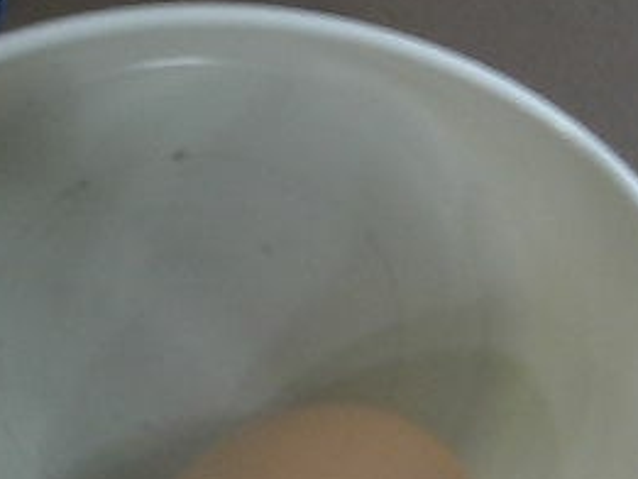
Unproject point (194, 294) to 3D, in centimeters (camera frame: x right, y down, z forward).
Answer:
(-1.9, 0.8, 17.6)

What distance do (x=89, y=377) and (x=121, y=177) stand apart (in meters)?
0.031

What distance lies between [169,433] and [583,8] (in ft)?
0.310

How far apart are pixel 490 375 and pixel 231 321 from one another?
0.137 ft

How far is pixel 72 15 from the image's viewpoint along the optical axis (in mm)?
169

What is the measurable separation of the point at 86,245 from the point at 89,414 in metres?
0.026

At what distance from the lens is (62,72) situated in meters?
0.164

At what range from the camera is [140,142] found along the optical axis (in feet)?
0.553

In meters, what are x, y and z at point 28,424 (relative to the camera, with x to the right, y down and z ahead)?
(-0.044, 0.028, 0.174)

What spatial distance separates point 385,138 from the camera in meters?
0.174

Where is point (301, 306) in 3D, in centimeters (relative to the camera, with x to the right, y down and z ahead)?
(-0.3, 1.0, 18.0)

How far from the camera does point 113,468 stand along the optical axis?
17.8 centimetres

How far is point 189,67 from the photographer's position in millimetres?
166

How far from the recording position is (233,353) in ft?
0.587

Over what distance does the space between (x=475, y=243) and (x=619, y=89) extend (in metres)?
0.036

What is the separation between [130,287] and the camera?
17.4cm

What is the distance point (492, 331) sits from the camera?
0.595 ft

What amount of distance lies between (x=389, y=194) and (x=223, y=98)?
3.0cm
